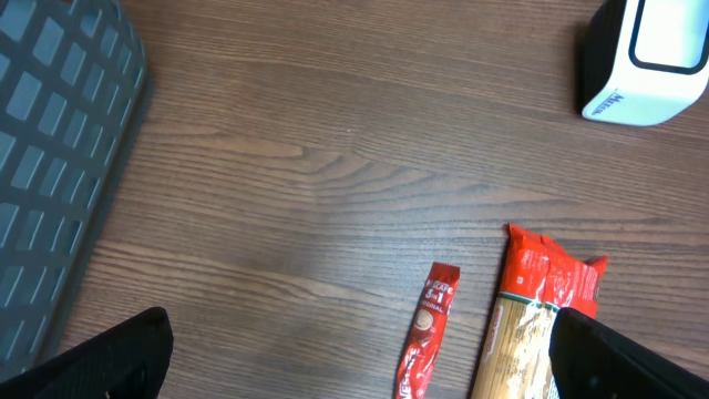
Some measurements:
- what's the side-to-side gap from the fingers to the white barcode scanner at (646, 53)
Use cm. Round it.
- Just about 26 cm to the right.
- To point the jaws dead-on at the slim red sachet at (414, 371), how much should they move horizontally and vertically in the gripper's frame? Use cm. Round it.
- Shift 5 cm to the right and 19 cm down.
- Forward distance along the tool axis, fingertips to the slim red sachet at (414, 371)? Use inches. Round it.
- 5 in from the fingertips.
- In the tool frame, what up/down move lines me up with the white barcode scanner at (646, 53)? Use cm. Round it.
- You'd move 5 cm up.
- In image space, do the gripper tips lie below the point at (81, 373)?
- No.
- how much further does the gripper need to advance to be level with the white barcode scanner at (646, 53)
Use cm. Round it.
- It's 28 cm.
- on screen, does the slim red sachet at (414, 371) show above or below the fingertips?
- In the image, the slim red sachet at (414, 371) is below the fingertips.
